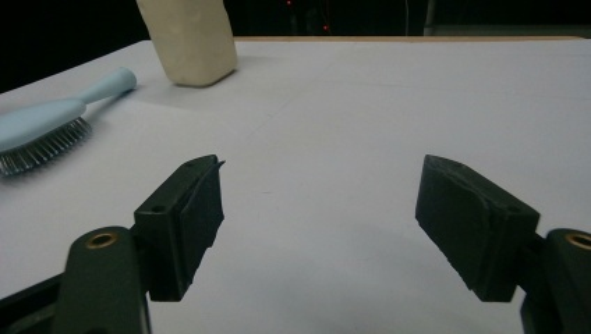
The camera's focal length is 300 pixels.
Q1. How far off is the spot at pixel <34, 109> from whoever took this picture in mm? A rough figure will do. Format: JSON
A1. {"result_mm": 287}

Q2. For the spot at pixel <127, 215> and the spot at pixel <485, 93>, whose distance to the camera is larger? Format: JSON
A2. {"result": "spot at pixel <485, 93>"}

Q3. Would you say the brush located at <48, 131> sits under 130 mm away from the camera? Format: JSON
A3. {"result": false}

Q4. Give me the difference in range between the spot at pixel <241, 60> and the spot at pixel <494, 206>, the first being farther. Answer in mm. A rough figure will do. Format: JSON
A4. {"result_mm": 388}

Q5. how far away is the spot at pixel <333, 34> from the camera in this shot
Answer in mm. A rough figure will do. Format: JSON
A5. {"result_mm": 1954}

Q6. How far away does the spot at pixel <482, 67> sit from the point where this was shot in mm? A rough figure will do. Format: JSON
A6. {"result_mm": 319}

